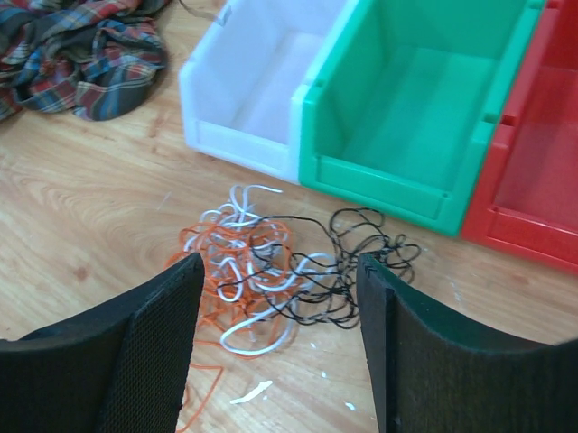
To move the green bin at pixel 405,101 onto the spot where the red plastic bin at pixel 577,202 is, which way and how far in camera left/right, up/down and forward/back?
Options: 9.7 cm to the right / 8.9 cm down / 7.2 cm back | 9.7 cm to the left / 8.9 cm down / 7.2 cm back | 9.7 cm to the right / 8.9 cm up / 7.2 cm back | 9.7 cm to the left / 8.9 cm up / 7.2 cm back
9.7 cm to the right / 8.9 cm down / 7.2 cm back
where is the green bin at pixel 405,101 relative to the white rectangular bin at pixel 258,56 in camera left/right, up/down, forward/back terms?
Options: 13.1 cm to the left / 5.8 cm up / 4.8 cm back | 13.1 cm to the right / 5.8 cm up / 4.8 cm back | 13.1 cm to the right / 5.8 cm down / 4.8 cm back | 13.1 cm to the left / 5.8 cm down / 4.8 cm back
13.1 cm to the right / 5.8 cm down / 4.8 cm back
